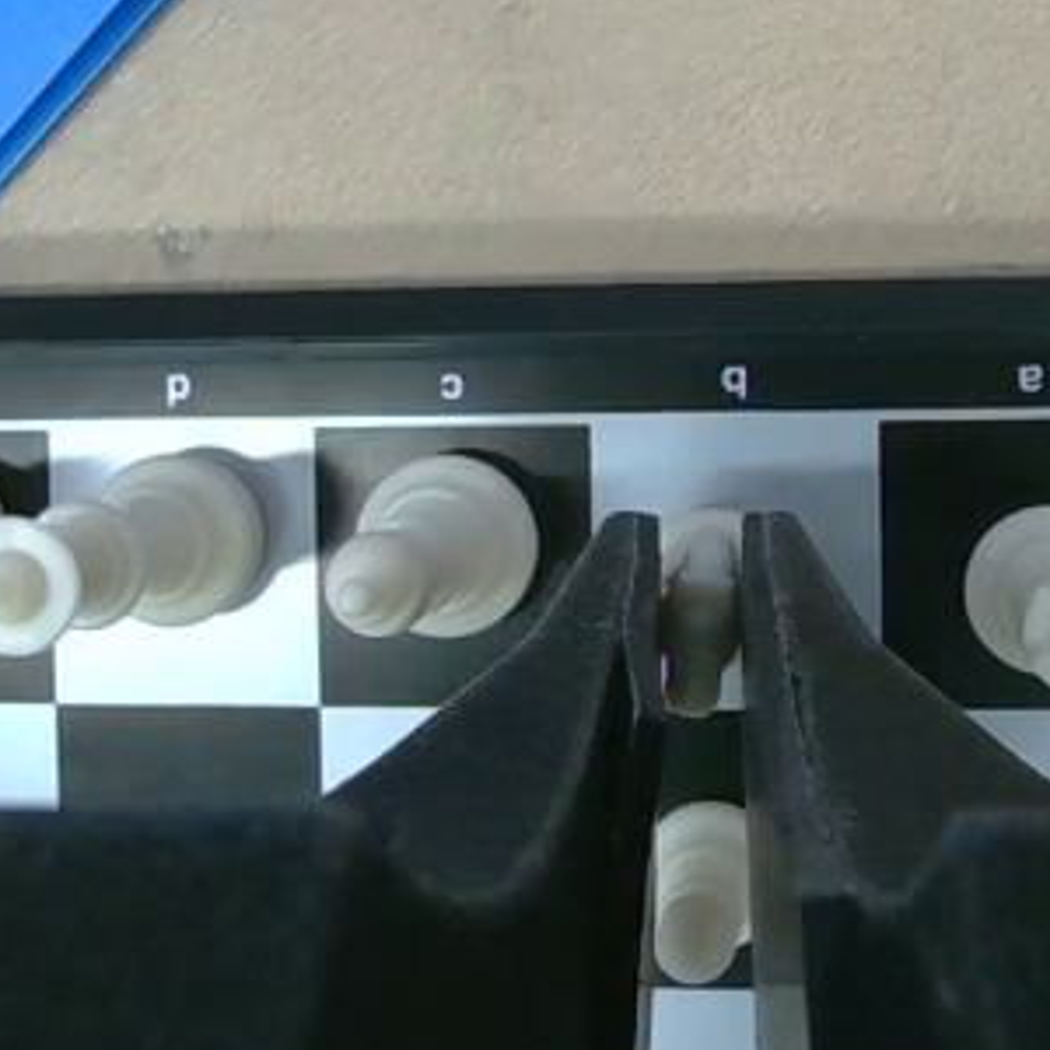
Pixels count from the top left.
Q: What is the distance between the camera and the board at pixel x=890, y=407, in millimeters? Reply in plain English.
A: In camera coordinates, the board at pixel x=890, y=407 has a depth of 165 millimeters.
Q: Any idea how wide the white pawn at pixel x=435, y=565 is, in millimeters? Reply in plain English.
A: The span of the white pawn at pixel x=435, y=565 from edge to edge is 20 millimeters.
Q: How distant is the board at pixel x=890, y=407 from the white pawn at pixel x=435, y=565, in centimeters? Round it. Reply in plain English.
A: distance from the white pawn at pixel x=435, y=565 to the board at pixel x=890, y=407 is roughly 5 centimeters
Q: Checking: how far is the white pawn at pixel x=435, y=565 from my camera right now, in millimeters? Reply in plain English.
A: Relative to the camera, the white pawn at pixel x=435, y=565 sits at a depth of 160 millimeters.
